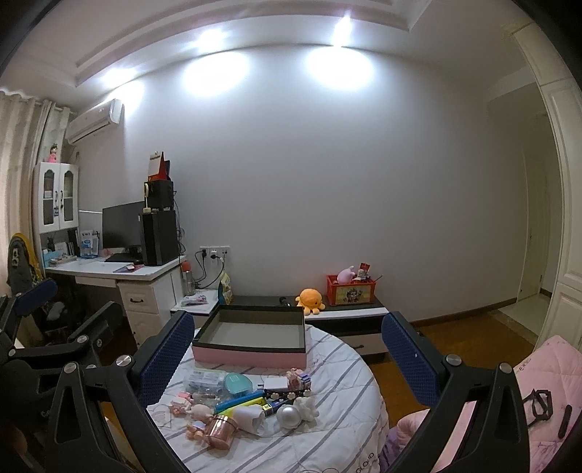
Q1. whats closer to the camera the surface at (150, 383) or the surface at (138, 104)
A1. The surface at (150, 383).

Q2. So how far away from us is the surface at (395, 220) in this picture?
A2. 1.61 m.

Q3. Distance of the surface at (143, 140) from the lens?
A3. 1.50 m.

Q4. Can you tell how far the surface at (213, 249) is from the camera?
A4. 1.65 m.

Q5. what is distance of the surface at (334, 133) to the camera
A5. 1.50 m.

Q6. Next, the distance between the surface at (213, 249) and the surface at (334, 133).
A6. 1.27 m.

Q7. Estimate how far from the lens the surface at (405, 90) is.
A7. 1.40 m.

